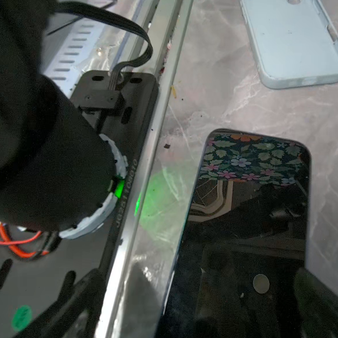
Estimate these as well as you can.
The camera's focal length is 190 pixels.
To aim the arm at the black phone at (245,224), jog it 3.3 centimetres right and 0.2 centimetres up.
In the gripper frame, the vertical correction needed to align with the light blue phone case at (297,45) is 10.2 centimetres up.
The side-to-side move that centers the gripper on the light blue phone case at (297,45) is 9.8 centimetres right.
